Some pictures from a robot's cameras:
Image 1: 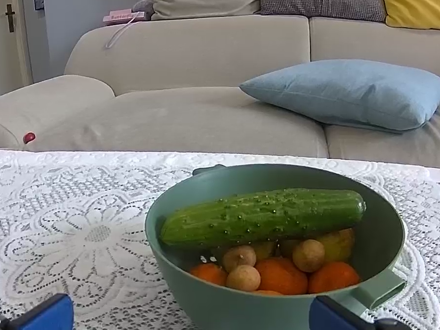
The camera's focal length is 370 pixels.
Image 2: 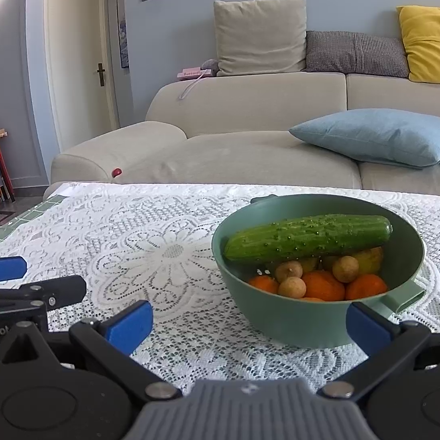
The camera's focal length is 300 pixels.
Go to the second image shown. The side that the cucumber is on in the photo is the right.
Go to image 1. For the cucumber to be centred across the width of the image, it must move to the left.
